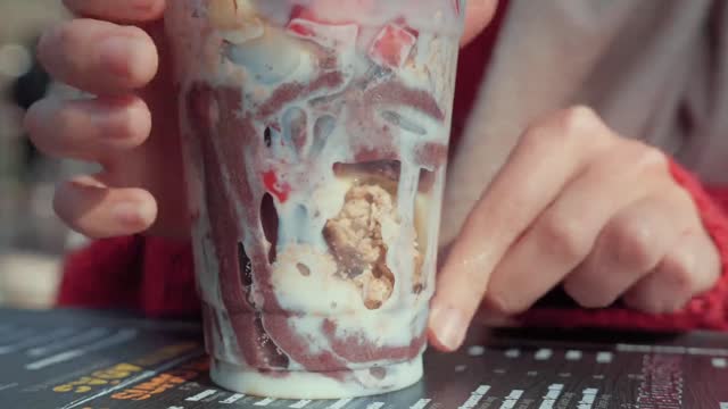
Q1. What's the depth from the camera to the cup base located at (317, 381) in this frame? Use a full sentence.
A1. The distance between the lens and the cup base located at (317, 381) is 0.382 m.

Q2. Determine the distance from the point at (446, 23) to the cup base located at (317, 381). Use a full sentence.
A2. The Euclidean distance from the point at (446, 23) to the cup base located at (317, 381) measures 0.105 m.

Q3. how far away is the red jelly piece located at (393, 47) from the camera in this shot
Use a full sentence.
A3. From the viewpoint of this photo, the red jelly piece located at (393, 47) is 0.370 m away.

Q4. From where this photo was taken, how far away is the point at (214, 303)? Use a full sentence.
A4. From the viewpoint of this photo, the point at (214, 303) is 0.392 m away.

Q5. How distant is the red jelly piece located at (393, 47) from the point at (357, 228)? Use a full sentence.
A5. Going straight from the point at (357, 228) to the red jelly piece located at (393, 47) covers 0.050 m.

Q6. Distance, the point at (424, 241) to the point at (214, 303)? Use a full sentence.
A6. The point at (424, 241) and the point at (214, 303) are 0.063 m apart.

